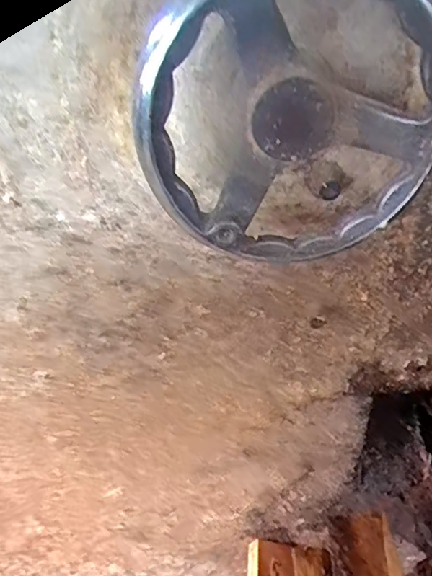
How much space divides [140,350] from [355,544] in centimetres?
25.2

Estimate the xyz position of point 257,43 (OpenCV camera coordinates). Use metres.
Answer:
(0.020, -0.116, 0.252)

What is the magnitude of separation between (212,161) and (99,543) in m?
0.573

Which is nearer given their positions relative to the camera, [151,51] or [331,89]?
[151,51]

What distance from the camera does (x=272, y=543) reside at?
44.5 centimetres

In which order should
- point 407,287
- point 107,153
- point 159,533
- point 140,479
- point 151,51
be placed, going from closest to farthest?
point 151,51, point 107,153, point 407,287, point 140,479, point 159,533

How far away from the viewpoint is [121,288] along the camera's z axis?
0.404m

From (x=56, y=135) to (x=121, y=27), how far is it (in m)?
0.079

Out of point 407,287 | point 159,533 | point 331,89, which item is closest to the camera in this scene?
point 331,89

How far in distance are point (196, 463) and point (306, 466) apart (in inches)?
5.14

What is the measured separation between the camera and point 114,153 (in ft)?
1.098

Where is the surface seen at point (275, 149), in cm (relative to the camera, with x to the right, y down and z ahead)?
(3.4, -7.8, 29.3)

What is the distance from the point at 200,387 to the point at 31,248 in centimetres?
20.0

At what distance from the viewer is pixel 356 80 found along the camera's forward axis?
303 millimetres

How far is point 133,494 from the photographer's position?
0.591 metres

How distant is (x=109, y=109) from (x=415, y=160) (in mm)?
181

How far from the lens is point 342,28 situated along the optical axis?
0.286 m

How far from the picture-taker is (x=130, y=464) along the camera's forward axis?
0.553 meters

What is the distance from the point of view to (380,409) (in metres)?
0.555

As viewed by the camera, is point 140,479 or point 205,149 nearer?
point 205,149

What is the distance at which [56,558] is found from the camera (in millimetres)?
692

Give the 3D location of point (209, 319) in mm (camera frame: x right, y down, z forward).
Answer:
(-5, 28, 422)

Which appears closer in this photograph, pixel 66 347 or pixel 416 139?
pixel 416 139
